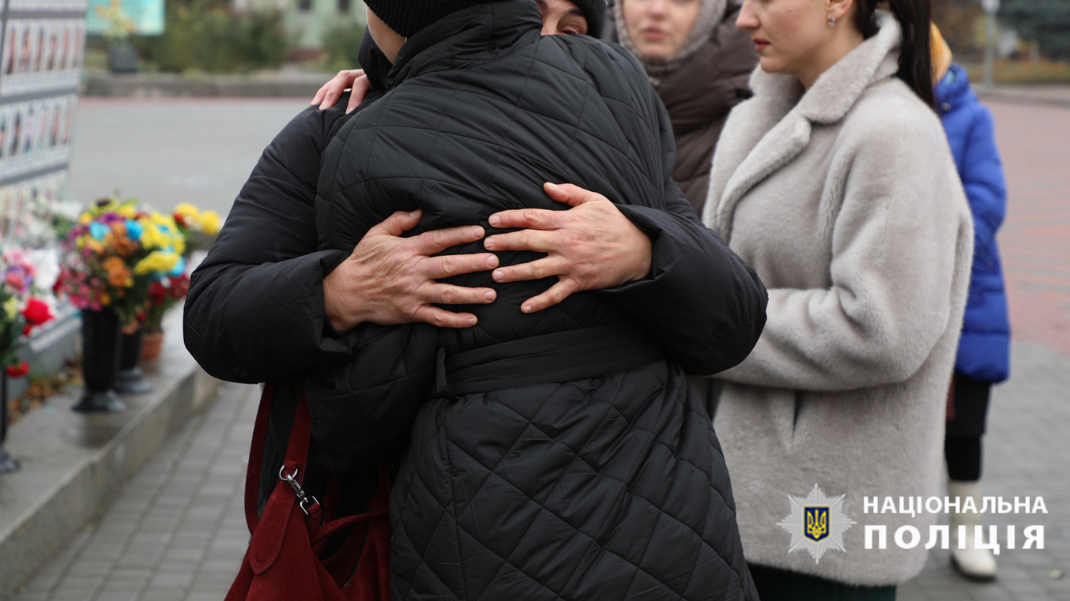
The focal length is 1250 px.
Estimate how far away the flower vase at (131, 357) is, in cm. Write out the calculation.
Opposite edges: (124, 333), (136, 395)
Actual size ~ 27.0 cm
Apparent size = sqrt((136 - 124)**2 + (395 - 333)**2) = 63 px
Depth = focal length * actual size / apparent size = 1250 * 27.0 / 63 = 535.7 cm
